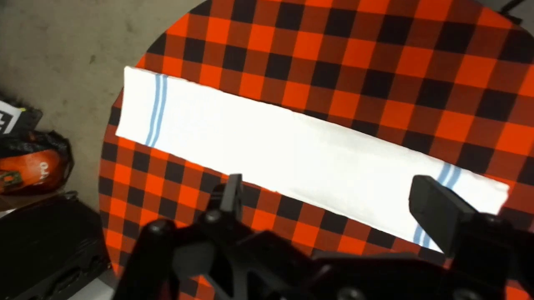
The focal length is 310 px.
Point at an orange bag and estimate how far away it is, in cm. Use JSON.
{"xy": [36, 154], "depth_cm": 154.1}
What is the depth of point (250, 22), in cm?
52.5
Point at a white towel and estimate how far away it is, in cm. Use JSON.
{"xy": [328, 166], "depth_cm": 52.2}
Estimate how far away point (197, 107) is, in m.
0.581
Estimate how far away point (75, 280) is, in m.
1.472
